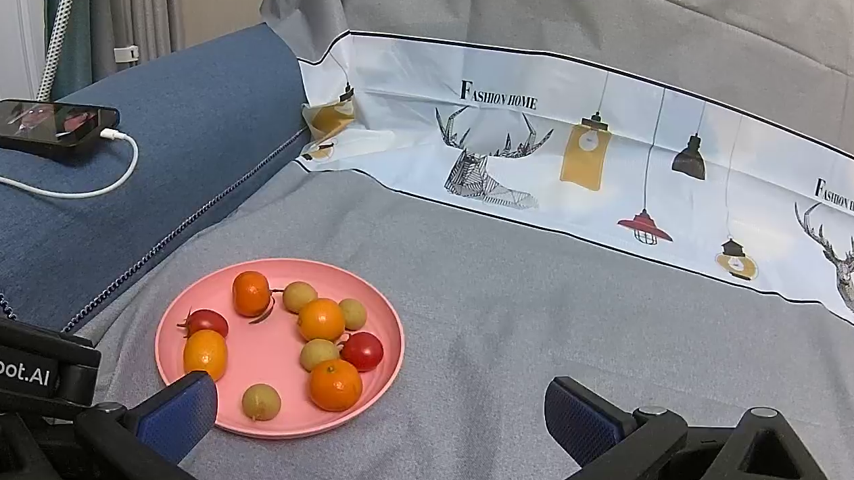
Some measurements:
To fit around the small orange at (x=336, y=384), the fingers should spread 3.8 cm.
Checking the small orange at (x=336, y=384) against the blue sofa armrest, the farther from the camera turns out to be the blue sofa armrest.
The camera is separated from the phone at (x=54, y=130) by 34.8 cm.
